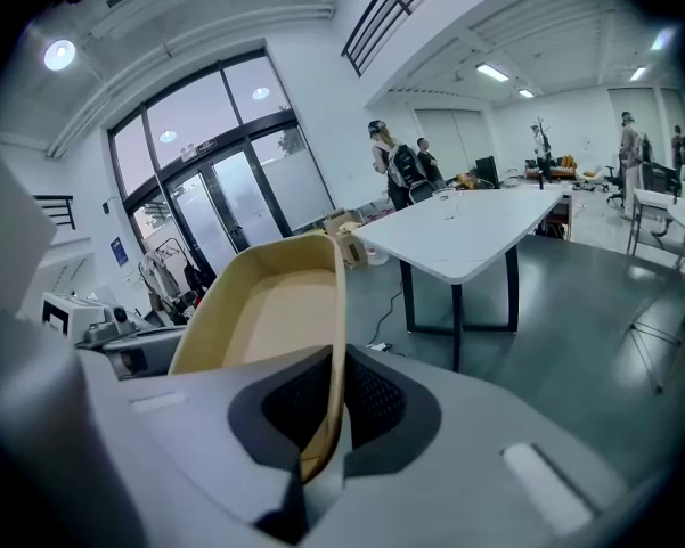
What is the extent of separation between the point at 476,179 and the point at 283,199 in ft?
14.460

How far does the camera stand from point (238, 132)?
2.105 m

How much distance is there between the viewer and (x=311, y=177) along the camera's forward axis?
2.802 metres

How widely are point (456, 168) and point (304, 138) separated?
3748mm

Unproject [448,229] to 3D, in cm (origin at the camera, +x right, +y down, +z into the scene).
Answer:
(32.3, -13.3, 46.6)

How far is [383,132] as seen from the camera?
1.518 meters

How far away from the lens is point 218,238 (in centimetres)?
260.3

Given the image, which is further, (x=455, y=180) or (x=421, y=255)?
(x=455, y=180)

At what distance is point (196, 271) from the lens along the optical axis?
2.279 m

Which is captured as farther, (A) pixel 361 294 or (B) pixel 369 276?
(B) pixel 369 276

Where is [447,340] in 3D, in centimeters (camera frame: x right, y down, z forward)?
(62.5, 40.2, 91.1)

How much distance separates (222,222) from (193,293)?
1.535 m

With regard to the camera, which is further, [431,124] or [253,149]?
[431,124]

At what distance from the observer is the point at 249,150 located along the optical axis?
2326mm

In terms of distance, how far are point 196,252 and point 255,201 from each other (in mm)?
1422

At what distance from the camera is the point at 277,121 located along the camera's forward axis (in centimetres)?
224.5

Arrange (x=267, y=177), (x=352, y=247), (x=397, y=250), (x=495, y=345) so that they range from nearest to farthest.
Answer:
(x=397, y=250) → (x=495, y=345) → (x=352, y=247) → (x=267, y=177)

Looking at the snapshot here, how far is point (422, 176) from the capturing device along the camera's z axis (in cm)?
155.8

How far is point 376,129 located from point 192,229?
3251 mm

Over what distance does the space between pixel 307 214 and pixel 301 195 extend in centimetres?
36.3

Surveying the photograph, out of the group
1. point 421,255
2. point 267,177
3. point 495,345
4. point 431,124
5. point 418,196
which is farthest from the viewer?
point 431,124

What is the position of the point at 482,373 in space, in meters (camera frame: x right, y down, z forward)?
(0.691, 0.502, 0.655)

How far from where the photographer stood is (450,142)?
3.249 m
